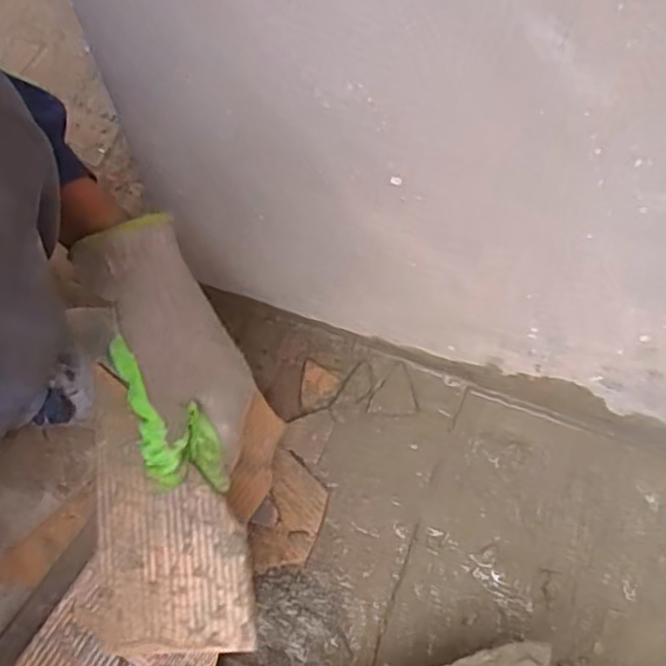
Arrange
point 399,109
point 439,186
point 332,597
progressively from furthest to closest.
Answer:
1. point 332,597
2. point 439,186
3. point 399,109

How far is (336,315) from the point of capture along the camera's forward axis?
1.787ft

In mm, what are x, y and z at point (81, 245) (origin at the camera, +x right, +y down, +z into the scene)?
(-142, -49, 370)

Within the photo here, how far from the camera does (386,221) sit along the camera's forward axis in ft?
1.321

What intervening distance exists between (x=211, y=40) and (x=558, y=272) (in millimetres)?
226

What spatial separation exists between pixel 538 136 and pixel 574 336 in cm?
18.0

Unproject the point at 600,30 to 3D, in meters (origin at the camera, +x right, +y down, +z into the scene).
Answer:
(0.098, -0.111, 0.251)

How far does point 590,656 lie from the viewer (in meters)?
0.492

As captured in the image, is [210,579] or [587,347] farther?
[587,347]

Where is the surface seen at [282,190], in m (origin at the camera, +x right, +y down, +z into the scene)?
(-0.031, -0.088, 0.412)

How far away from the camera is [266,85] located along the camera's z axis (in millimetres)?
337

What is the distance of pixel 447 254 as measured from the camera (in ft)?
1.343

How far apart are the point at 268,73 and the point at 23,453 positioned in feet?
1.289

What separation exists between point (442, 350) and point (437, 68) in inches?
10.78

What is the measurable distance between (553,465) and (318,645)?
0.246 metres

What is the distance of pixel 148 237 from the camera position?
0.367 m

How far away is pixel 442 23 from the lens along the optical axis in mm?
273

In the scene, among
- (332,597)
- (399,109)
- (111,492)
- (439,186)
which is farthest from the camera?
(332,597)

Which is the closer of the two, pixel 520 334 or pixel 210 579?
pixel 210 579

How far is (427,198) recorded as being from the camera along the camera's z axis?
37.0 centimetres

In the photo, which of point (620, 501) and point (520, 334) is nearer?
point (520, 334)

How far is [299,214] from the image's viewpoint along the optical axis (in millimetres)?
428

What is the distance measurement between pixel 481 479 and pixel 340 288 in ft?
0.671
